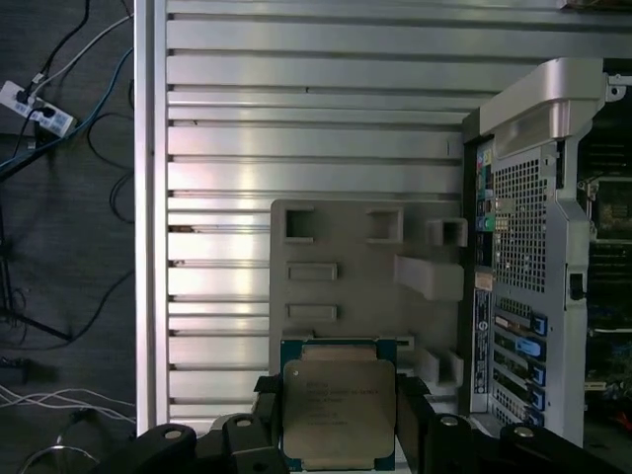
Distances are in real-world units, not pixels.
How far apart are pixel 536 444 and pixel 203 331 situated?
0.399m

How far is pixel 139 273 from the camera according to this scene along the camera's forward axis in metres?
0.438

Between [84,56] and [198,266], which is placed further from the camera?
[84,56]

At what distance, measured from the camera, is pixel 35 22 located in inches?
47.84

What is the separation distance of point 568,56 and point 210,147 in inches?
16.74

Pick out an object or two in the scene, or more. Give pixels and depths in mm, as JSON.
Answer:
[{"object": "grey fixture tray", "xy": [366, 248], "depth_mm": 442}, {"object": "computer case", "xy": [518, 218], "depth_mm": 349}]

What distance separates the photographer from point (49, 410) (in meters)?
1.253

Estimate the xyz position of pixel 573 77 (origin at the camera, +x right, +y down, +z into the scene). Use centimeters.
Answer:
(18.7, -11.9, 28.0)

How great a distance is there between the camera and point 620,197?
1.433ft

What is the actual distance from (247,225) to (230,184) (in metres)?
0.050

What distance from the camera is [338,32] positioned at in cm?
43.9

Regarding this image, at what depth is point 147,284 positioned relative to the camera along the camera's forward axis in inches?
17.24

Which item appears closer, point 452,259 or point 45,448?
point 452,259

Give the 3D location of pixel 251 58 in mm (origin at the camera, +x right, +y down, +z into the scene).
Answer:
(-73, -206, 437)

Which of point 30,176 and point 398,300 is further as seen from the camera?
point 30,176

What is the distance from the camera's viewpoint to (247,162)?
17.40 inches

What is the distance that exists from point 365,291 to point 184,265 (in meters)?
0.209

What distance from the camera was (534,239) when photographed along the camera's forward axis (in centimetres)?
32.5
